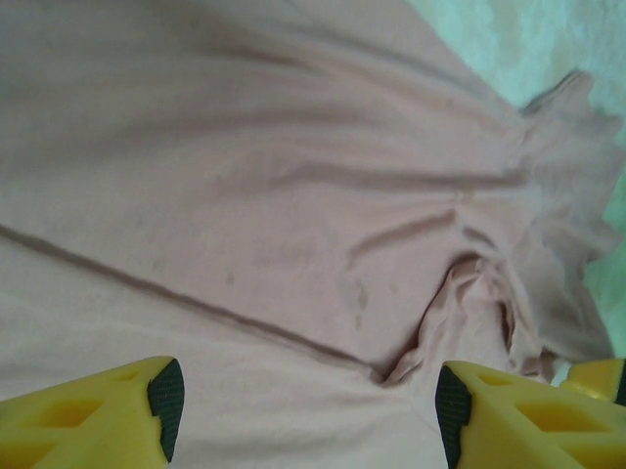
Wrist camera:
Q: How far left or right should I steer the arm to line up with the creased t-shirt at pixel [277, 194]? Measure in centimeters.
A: 2 centimeters left
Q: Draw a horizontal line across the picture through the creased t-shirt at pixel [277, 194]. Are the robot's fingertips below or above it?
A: below
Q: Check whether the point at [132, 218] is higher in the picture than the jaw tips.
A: yes
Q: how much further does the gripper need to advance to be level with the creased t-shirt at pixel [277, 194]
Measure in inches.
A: 5 inches
